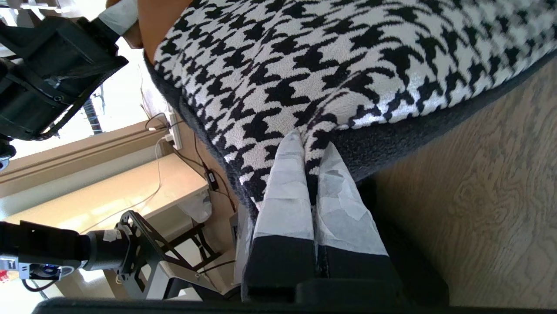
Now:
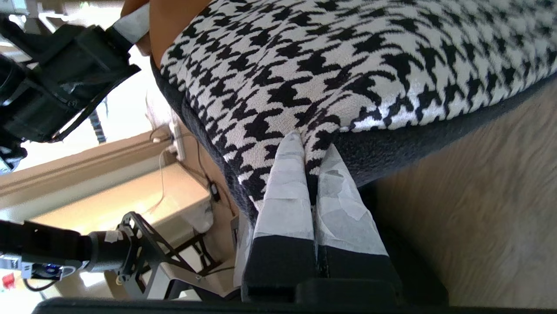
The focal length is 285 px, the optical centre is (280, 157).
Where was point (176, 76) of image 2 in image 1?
moved
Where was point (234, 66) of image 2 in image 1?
moved
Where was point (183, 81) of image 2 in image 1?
moved
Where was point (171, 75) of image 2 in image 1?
moved
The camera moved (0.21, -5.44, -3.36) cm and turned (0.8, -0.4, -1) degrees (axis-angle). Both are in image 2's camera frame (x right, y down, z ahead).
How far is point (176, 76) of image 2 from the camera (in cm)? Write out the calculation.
Same point in image 1: it moved, so can't triangulate
Depth by eye ≈ 21.9 cm
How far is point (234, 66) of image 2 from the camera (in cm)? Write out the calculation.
Same point in image 1: it moved, so can't triangulate
Depth by eye ≈ 19.0 cm
